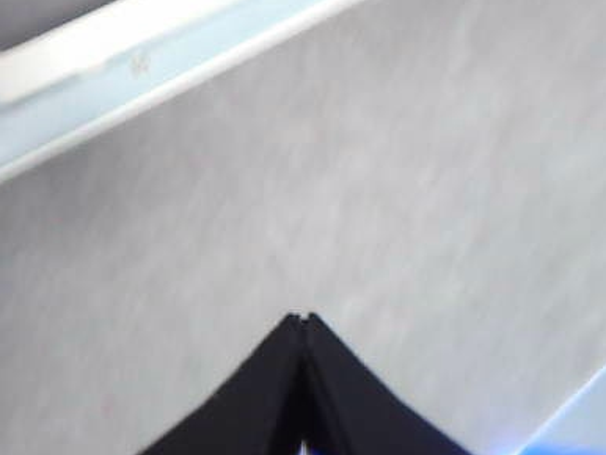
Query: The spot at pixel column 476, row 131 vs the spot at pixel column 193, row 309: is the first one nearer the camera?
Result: No
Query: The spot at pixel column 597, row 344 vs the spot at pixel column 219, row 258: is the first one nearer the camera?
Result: No
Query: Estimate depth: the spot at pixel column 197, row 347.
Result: 12.7 inches
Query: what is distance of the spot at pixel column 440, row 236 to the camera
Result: 14.5 inches
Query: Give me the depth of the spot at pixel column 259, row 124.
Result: 13.5 inches
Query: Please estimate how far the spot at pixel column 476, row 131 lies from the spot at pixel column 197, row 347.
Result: 7.4 inches
